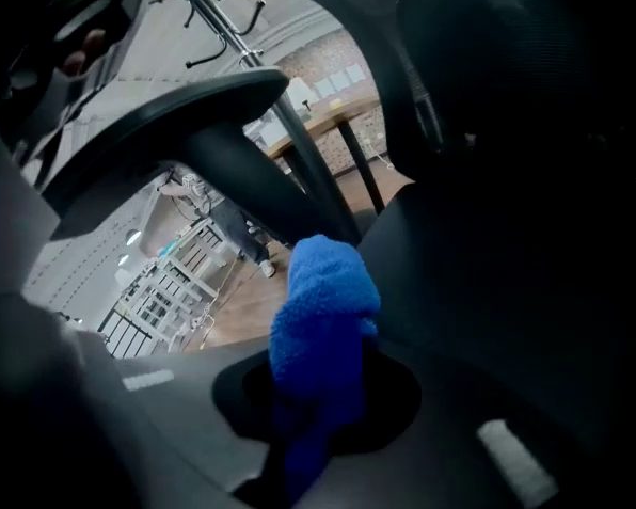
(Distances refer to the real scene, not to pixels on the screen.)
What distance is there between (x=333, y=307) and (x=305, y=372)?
0.109ft

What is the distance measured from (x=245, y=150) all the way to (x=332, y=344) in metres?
0.156

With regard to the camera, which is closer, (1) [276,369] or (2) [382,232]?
(1) [276,369]

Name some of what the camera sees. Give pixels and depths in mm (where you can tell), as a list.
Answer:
- cloth (324, 312): 66 mm
- dark seat (490, 280)

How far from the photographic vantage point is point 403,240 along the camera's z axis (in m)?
0.156

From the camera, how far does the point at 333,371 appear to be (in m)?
0.064

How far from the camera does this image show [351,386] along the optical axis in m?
0.063

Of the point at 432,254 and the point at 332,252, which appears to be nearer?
the point at 332,252

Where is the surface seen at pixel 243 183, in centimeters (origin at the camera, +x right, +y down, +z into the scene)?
(-6.5, -6.2, 12.6)

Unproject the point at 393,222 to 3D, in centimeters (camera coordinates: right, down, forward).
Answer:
(9.2, -3.9, 18.4)

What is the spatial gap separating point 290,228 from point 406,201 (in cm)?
16.6

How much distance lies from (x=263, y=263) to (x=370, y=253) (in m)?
1.386

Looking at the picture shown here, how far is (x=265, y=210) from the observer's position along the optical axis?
14.1cm

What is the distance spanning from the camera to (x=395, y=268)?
0.451ft

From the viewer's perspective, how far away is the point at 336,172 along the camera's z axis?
246.8cm

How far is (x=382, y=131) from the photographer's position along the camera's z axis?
2008mm

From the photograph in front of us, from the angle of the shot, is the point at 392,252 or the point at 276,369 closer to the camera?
the point at 276,369

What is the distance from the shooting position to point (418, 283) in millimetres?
117
